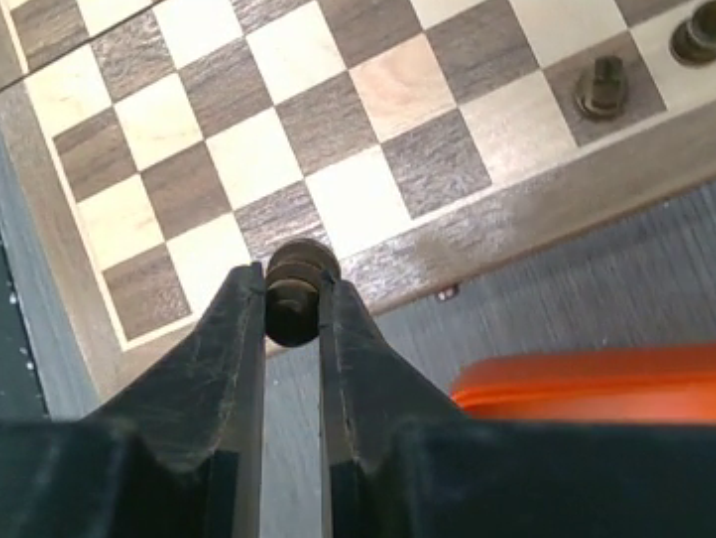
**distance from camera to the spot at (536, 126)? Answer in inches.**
Around 10.4 inches

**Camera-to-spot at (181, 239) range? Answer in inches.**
Around 11.7 inches

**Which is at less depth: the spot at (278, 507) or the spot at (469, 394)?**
The spot at (469, 394)

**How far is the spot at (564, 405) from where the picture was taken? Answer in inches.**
Around 11.4 inches

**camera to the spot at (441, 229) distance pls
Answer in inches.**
Around 10.8 inches

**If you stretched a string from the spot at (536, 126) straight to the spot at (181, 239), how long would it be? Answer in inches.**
Around 5.4 inches

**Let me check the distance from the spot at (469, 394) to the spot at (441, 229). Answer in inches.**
Around 2.3 inches

